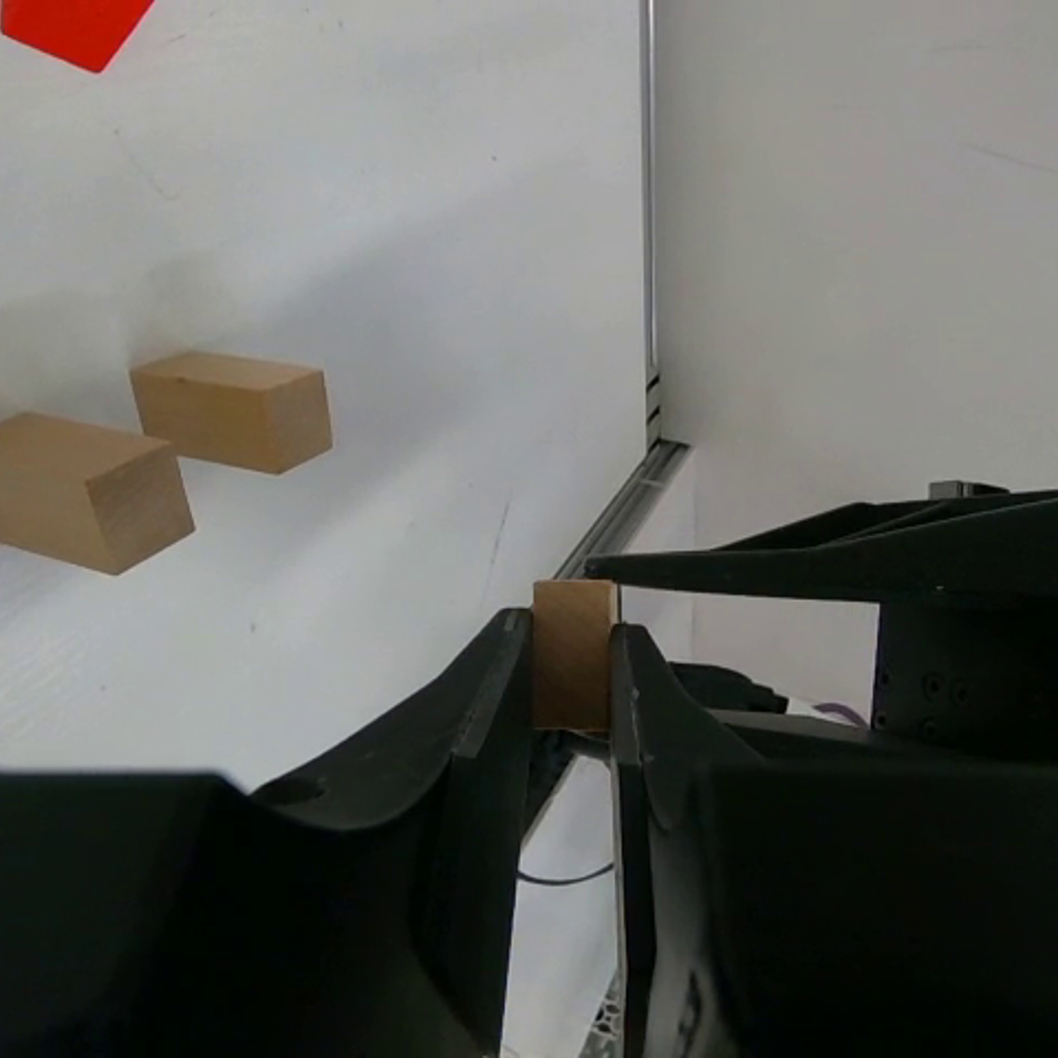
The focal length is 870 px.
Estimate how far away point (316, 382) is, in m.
0.244
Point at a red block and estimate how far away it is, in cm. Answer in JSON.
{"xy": [78, 31], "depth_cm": 20.6}
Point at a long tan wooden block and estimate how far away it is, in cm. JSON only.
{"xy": [82, 494], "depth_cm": 18.5}
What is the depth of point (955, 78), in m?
0.549
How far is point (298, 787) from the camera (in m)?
0.074
